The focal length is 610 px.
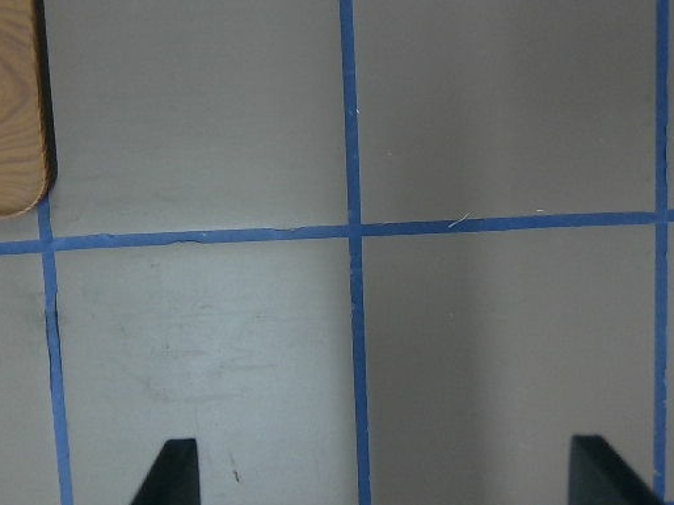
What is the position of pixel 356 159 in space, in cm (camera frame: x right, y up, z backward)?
(1.5, 7.2, -46.8)

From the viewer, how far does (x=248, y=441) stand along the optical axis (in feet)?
1.62

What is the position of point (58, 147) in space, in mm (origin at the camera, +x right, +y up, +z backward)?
(-215, 81, -464)

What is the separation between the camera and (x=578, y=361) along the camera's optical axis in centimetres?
48.8

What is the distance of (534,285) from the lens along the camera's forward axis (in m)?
0.48

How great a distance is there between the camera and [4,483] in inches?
19.49

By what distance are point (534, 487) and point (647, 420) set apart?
0.11 meters

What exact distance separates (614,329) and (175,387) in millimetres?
352

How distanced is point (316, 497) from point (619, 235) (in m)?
0.32

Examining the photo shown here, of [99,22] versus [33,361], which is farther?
[33,361]

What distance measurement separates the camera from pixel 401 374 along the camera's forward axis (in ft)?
1.60

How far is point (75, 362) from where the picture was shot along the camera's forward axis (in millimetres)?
484

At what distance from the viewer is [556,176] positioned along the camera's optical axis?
47.1cm

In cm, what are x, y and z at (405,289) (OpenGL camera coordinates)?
(5.4, -2.9, -48.0)

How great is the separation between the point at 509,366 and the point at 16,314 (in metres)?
0.39

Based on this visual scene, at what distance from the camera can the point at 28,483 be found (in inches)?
19.50

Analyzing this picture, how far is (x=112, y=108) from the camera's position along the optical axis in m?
0.46

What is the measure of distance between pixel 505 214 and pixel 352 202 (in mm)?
120

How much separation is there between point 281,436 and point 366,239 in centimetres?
17.2
